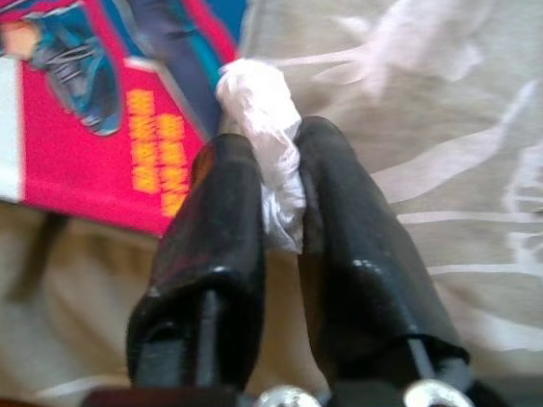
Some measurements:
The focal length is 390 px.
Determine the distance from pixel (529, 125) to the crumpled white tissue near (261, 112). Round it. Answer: approximately 9 centimeters
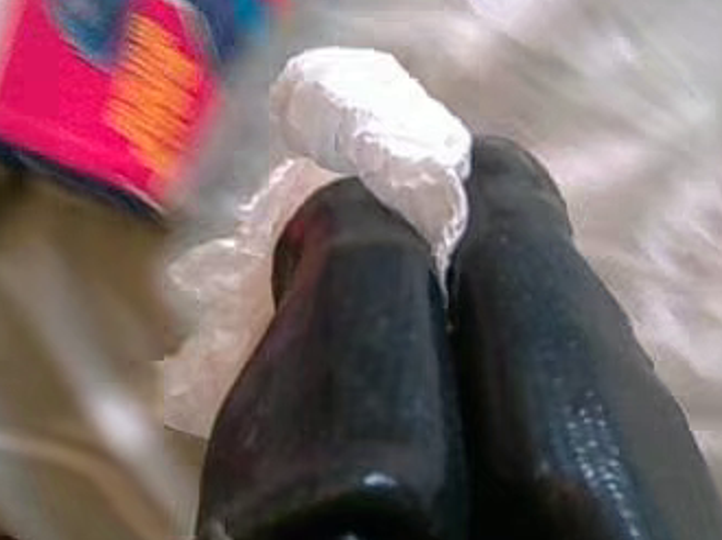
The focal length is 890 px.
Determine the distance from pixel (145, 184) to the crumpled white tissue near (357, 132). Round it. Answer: approximately 11 centimeters
